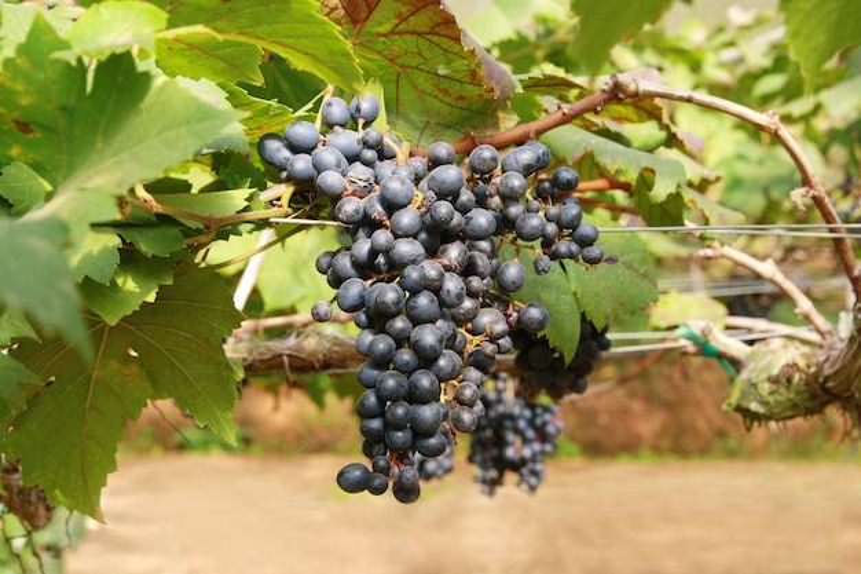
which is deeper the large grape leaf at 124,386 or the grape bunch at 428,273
The large grape leaf.
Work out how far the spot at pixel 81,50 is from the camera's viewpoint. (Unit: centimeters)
50.9 centimetres.
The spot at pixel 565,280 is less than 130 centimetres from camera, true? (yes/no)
Yes.
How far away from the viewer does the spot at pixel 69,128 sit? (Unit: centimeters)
52.0 centimetres.
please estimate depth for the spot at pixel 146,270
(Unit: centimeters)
59.6 centimetres.
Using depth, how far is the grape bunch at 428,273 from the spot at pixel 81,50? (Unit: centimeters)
16.0 centimetres.
